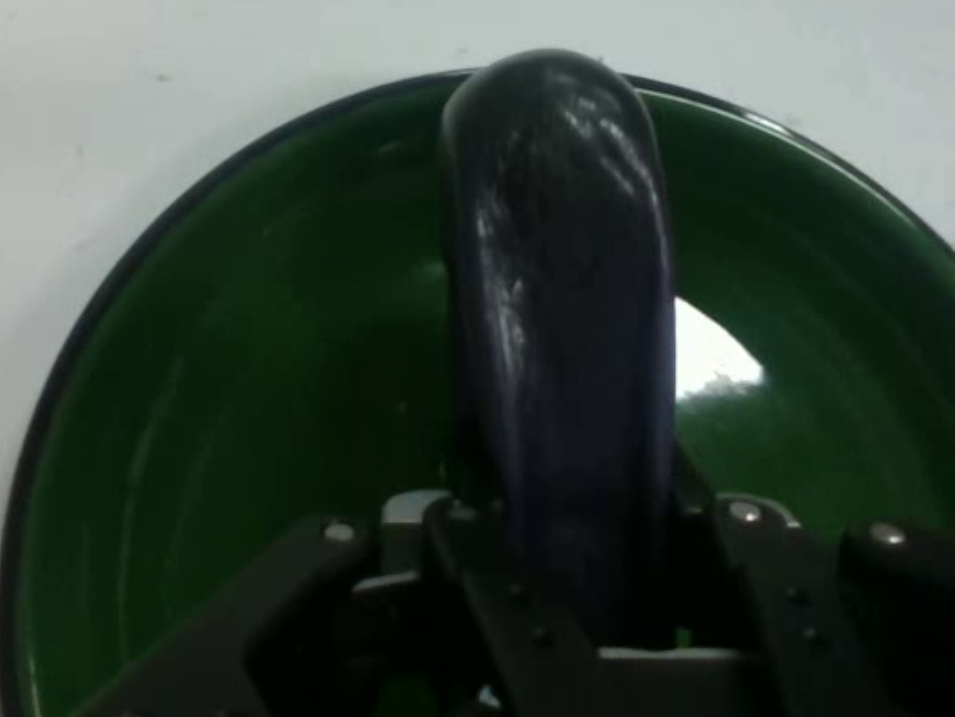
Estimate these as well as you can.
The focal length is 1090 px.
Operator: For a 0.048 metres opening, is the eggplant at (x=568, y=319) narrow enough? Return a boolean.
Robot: True
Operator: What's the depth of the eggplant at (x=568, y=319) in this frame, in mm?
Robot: Maybe 158 millimetres.
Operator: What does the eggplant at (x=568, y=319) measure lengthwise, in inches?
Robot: It comes to about 3.3 inches.
